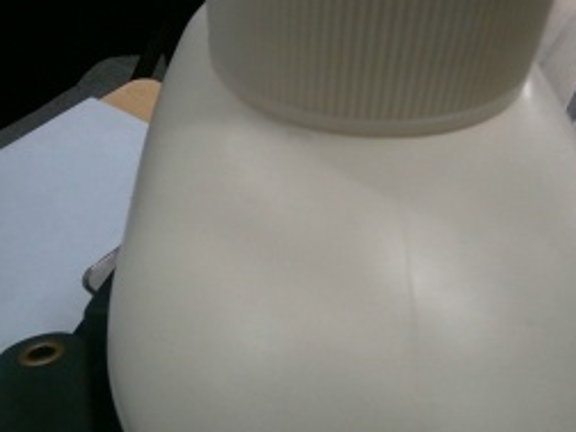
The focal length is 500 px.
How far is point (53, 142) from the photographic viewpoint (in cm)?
50.2

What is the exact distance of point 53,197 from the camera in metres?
0.447

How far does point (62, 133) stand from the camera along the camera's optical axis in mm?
512

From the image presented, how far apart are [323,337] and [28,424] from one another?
0.133ft

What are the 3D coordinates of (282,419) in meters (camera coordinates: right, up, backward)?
(-0.001, -0.023, -0.057)

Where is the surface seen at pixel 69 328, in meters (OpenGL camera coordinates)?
(-0.157, -0.081, -0.353)

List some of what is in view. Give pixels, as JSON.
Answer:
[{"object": "ribbed collar", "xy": [380, 46]}]

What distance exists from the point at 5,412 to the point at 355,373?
0.155 feet

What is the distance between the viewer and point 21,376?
7.2 cm

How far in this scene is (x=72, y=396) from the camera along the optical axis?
0.069 metres

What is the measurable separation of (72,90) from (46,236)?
138.1 centimetres

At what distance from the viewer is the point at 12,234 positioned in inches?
16.36

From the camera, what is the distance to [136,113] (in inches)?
22.00

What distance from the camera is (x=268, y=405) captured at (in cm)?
5.7
